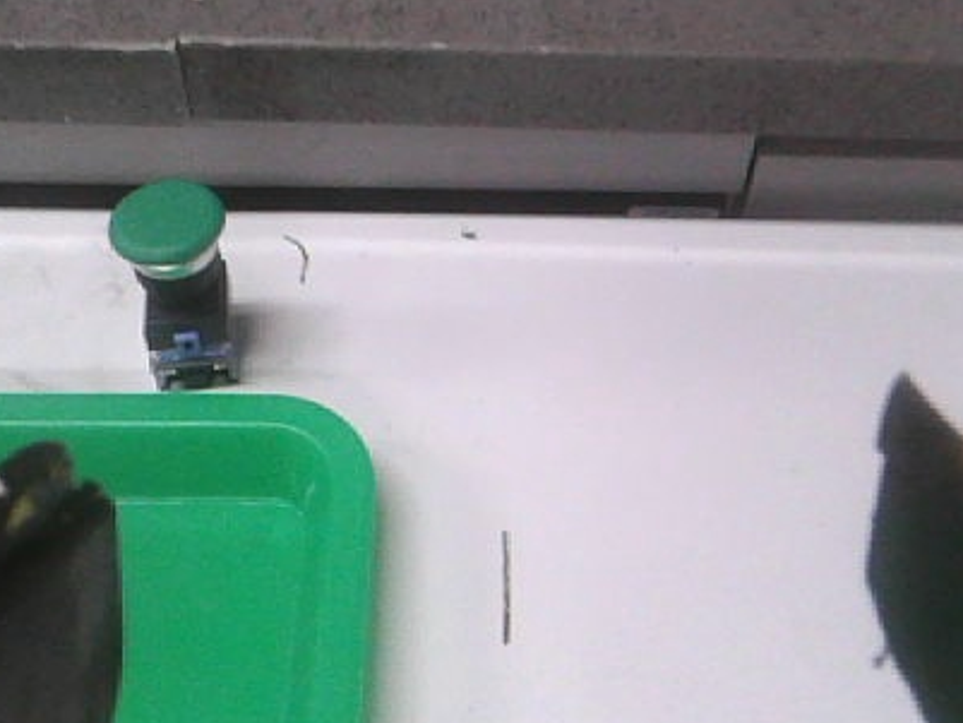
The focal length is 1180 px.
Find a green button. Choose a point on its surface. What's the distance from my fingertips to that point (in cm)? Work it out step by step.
Where the fingertips would meet: at (491, 520), depth: about 11.7 cm
Green button: at (166, 224), depth: about 39.5 cm
Forward = object depth - fingertip depth = 39.5 - 11.7 = 27.8 cm
Right of the fingertips: about -10.1 cm
Down from the fingertips: about -2.2 cm
Straight-line distance = sqrt(forward^2 + right^2 + down^2) = sqrt(27.8^2 + (-10.1)^2 + (-2.2)^2) = 29.7 cm
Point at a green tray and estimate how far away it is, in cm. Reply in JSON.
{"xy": [241, 493], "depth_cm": 40.2}
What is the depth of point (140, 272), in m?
0.400
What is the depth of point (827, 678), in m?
0.366
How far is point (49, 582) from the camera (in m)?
0.102
